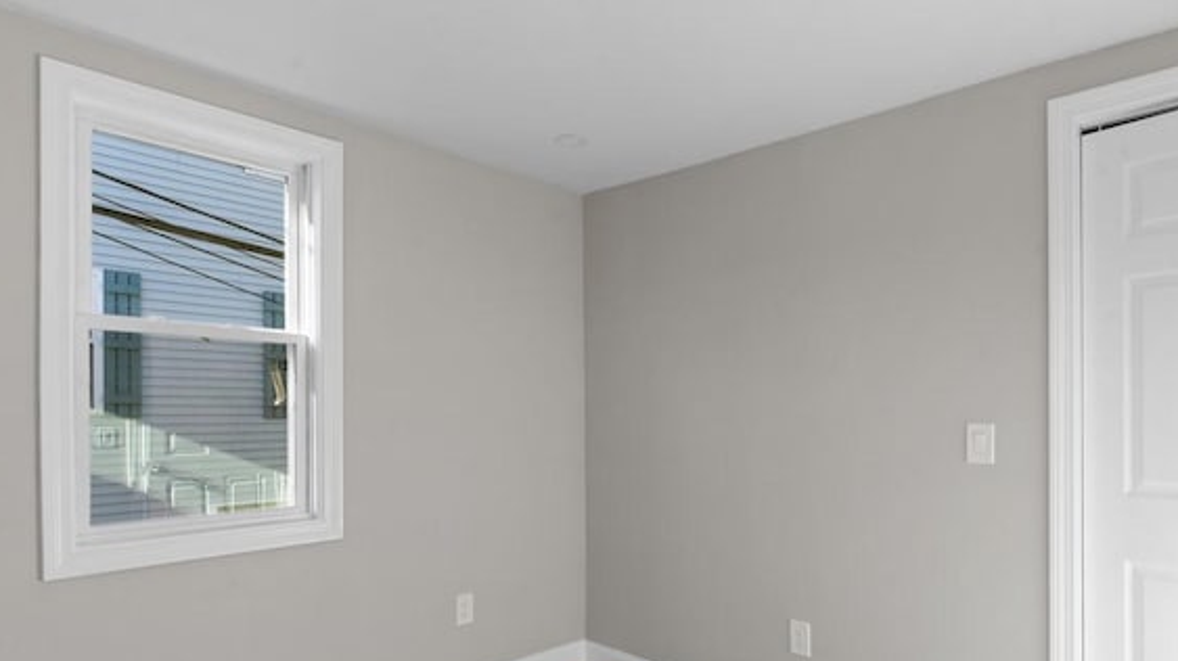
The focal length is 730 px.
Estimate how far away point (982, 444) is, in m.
2.344
